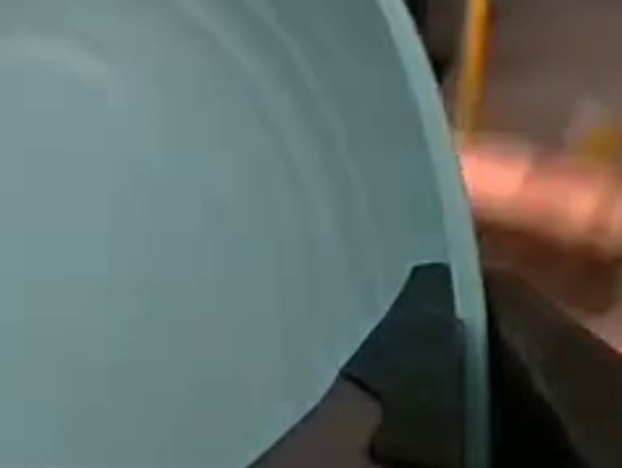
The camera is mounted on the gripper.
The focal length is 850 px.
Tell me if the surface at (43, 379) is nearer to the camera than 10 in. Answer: yep
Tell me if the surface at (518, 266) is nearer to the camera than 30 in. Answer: yep
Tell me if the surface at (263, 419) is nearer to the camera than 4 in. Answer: nope
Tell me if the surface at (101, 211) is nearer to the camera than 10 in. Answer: yep
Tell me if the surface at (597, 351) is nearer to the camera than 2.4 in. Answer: nope
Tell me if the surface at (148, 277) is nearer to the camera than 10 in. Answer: yep
